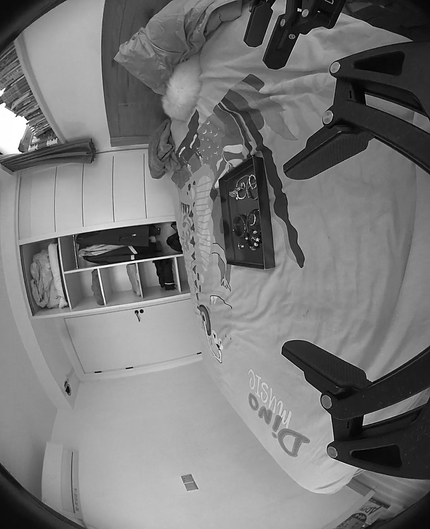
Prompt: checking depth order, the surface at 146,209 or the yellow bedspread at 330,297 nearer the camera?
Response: yellow bedspread at 330,297

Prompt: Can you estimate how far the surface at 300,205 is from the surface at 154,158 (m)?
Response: 0.916

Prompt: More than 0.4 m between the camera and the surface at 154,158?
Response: yes

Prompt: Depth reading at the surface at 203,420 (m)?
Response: 1.541

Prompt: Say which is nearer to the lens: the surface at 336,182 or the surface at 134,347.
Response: surface at 336,182

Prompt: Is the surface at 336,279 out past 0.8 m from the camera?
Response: no

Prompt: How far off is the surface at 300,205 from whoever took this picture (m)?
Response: 0.407

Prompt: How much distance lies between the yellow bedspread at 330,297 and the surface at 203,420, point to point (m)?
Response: 1.955

